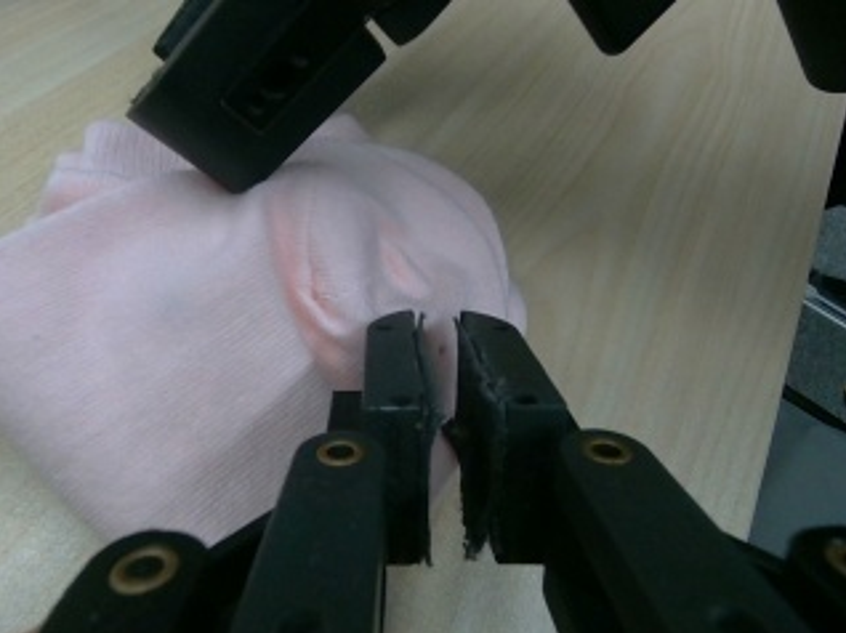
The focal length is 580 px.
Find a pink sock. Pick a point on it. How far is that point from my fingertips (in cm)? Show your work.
Where the fingertips would meet: at (440, 357), depth ≈ 11.4 cm
Pink sock: at (174, 347), depth ≈ 9.2 cm
Ahead = object depth − fingertip depth = 9.2 − 11.4 = -2.2 cm
Right of the fingertips ≈ -4.4 cm
Down from the fingertips ≈ -0.3 cm
Straight-line distance = √(ahead² + right² + down²) = √((-2.2)² + (-4.4)² + (-0.3)²) = 4.9 cm
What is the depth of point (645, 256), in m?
0.160
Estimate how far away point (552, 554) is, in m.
0.073
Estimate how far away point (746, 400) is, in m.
0.145
